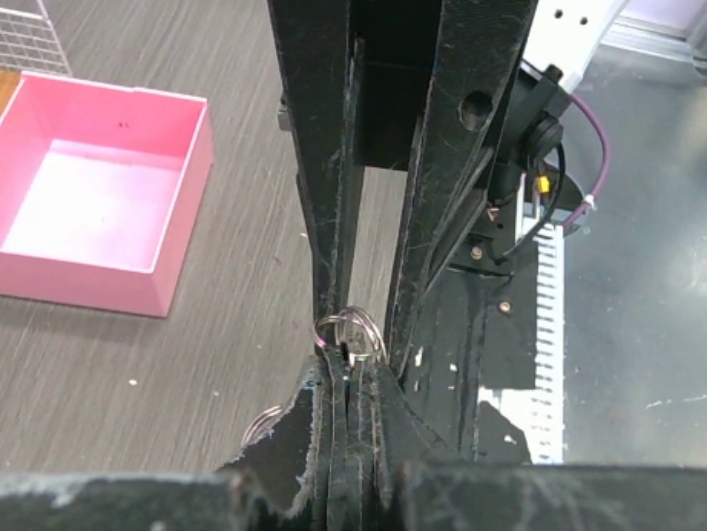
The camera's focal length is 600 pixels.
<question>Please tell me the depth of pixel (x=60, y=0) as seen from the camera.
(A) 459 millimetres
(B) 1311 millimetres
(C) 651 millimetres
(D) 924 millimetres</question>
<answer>C</answer>
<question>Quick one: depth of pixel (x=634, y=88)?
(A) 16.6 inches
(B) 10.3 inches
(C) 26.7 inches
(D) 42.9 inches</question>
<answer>C</answer>
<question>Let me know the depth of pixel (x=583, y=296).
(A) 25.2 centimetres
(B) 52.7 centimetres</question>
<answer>B</answer>
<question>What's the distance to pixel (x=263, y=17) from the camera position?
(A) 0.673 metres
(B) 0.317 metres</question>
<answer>A</answer>
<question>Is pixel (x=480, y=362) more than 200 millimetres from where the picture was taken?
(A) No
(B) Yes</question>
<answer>B</answer>
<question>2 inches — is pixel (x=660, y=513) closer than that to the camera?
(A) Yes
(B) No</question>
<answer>A</answer>
